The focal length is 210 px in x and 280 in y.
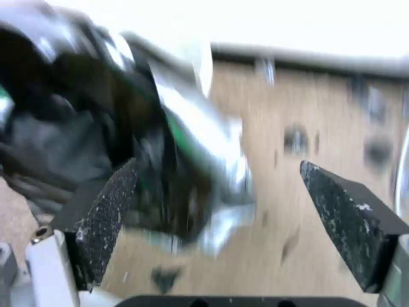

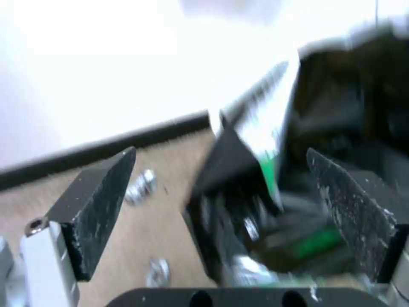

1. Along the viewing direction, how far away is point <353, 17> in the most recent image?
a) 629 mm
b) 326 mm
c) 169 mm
a) 629 mm
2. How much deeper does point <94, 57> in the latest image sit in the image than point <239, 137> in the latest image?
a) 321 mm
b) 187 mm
a) 321 mm
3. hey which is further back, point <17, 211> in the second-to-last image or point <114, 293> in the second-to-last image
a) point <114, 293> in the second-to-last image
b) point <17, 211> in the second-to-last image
b) point <17, 211> in the second-to-last image
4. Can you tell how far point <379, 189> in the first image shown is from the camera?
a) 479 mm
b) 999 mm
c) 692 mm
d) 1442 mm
a) 479 mm
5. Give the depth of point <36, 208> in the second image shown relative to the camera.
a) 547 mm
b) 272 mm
a) 547 mm
